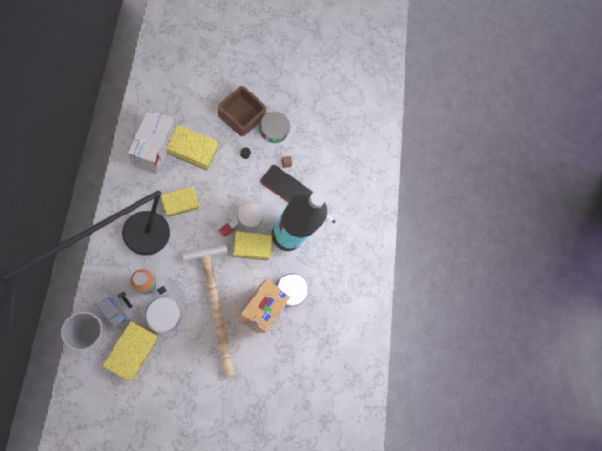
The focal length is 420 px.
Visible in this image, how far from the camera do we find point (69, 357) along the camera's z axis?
3.036ft

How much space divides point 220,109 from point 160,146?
0.665 feet

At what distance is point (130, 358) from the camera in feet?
3.06

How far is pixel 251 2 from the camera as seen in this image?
1287mm

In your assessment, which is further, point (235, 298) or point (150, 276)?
point (235, 298)

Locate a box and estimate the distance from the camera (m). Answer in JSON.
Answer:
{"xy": [152, 141], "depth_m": 1.020}

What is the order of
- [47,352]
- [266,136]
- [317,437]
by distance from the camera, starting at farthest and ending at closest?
1. [47,352]
2. [266,136]
3. [317,437]

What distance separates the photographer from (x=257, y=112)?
3.909 feet

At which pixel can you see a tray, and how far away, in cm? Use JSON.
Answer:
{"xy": [241, 111], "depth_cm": 118.2}

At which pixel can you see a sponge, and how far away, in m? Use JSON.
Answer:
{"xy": [179, 201], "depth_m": 1.051}

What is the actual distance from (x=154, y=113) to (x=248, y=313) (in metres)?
0.56

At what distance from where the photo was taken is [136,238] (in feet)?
3.32

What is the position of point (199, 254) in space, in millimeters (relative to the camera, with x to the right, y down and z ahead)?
(-253, 72, 1028)

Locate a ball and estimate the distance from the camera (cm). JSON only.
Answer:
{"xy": [250, 214], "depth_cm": 104.5}

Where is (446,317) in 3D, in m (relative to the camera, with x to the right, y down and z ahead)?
(0.635, 0.407, 1.832)

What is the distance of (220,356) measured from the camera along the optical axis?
3.236ft

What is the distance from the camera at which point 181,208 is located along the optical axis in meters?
1.05

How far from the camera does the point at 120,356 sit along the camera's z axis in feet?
3.04

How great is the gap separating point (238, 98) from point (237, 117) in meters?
0.06

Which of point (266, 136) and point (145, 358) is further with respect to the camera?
point (266, 136)

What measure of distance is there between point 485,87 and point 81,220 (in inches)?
80.12
